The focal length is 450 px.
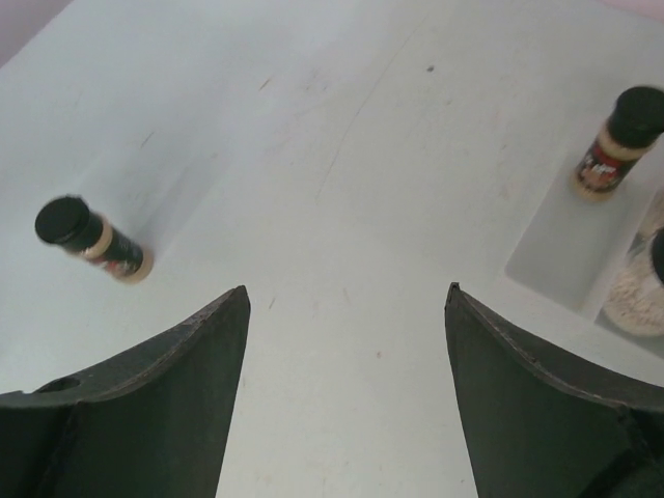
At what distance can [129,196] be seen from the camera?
0.467m

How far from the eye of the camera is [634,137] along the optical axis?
12.11 inches

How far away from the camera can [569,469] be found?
66mm

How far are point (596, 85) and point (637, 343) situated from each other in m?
0.262

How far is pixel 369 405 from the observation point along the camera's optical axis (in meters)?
0.359

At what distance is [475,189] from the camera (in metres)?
0.416

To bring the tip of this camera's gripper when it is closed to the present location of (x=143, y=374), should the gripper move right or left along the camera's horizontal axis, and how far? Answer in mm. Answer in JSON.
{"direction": "left", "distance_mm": 38}

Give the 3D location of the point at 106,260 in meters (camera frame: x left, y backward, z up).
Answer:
(0.188, -0.379, -0.010)

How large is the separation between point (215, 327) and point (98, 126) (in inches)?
19.15

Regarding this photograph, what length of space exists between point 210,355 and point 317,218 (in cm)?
32.5

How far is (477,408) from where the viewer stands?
0.110 m

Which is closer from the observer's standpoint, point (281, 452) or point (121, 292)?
point (281, 452)

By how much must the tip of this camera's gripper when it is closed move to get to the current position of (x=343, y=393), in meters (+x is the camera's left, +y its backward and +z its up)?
(-0.005, -0.215, -0.101)

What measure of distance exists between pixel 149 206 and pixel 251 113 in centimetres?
14.5

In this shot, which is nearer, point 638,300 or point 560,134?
point 638,300

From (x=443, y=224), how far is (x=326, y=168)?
0.129 metres

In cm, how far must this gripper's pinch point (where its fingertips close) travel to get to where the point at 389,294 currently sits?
24.6

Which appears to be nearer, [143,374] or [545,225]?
[143,374]

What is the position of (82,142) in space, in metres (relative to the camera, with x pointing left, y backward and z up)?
(0.276, -0.503, 0.118)

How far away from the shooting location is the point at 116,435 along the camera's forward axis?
0.065 meters

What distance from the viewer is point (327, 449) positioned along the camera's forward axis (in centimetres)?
35.1

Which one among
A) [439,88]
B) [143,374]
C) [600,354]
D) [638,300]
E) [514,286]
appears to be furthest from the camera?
[439,88]

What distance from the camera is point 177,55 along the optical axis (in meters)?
0.534

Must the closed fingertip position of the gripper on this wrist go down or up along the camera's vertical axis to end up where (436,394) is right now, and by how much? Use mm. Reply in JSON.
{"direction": "down", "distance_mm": 100}

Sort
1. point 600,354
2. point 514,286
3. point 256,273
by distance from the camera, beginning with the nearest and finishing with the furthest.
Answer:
point 600,354 < point 514,286 < point 256,273

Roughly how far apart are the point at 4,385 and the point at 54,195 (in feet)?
0.632

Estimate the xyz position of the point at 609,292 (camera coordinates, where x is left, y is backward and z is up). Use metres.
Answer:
(-0.215, -0.335, -0.033)
